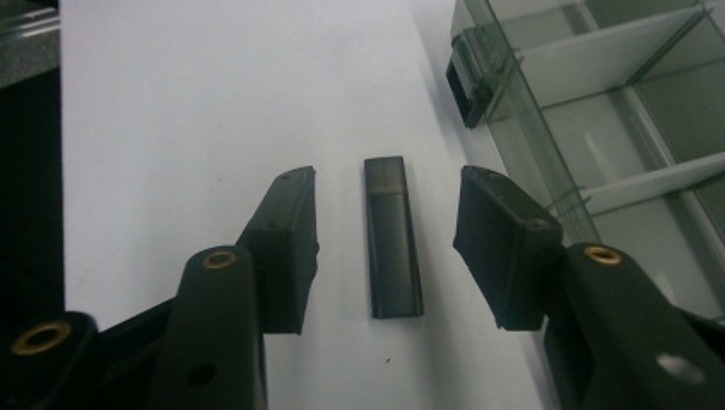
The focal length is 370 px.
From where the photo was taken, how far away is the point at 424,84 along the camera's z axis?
162 millimetres

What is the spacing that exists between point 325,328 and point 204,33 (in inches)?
5.88

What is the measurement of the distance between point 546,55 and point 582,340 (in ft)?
0.30

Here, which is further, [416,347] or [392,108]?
[392,108]

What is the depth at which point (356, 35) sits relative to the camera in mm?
172

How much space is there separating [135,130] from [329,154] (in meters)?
0.09

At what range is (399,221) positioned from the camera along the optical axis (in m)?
0.14

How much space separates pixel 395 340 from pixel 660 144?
128 mm

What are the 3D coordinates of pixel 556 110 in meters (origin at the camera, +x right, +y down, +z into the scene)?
(0.081, -0.039, 0.153)

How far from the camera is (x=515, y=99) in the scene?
0.12 metres

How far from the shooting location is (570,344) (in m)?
0.07

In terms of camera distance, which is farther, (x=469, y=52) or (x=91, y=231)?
(x=91, y=231)

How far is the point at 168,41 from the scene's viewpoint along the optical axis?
17.9 centimetres

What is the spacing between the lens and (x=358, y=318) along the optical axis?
135 millimetres

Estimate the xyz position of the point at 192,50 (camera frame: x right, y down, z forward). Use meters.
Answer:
(-0.081, -0.074, 0.176)

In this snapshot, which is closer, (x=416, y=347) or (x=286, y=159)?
(x=416, y=347)

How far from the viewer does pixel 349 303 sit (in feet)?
0.45

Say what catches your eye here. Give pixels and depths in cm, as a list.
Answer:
- box (616, 110): 15.2 cm
